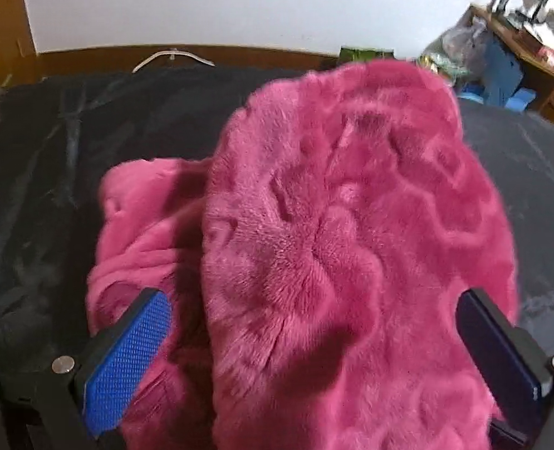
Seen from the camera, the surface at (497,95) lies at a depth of 1338 mm.
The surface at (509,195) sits 367 mm from the camera.
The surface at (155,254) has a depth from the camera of 190 mm.
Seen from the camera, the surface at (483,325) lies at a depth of 81 mm.
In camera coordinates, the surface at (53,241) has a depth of 254 mm.
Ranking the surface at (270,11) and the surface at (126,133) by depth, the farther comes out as the surface at (270,11).
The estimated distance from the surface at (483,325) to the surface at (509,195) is 379 mm.
